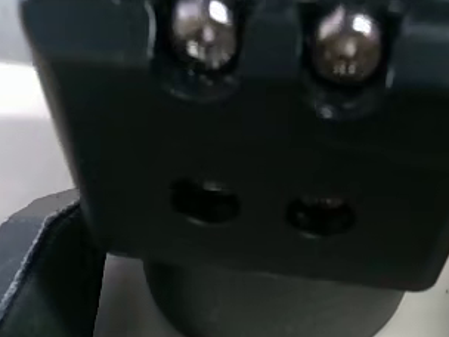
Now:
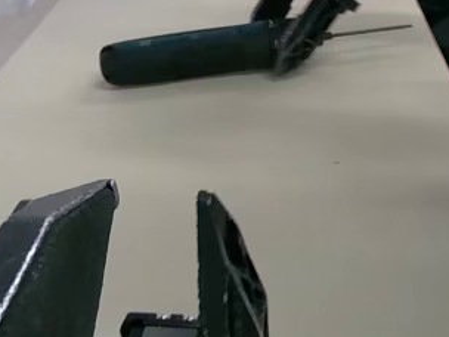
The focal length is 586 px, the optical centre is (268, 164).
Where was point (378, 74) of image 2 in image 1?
out of view
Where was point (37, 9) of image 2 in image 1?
out of view
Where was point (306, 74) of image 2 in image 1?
out of view
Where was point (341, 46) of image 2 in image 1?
out of view
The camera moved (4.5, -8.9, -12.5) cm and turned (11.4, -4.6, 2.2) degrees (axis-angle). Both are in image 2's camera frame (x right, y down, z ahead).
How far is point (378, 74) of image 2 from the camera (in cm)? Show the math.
Same point in image 1: out of view, so can't triangulate
Estimated depth ~ 47.6 cm
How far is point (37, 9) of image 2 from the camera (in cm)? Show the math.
Same point in image 1: out of view, so can't triangulate
Estimated depth ~ 63.1 cm
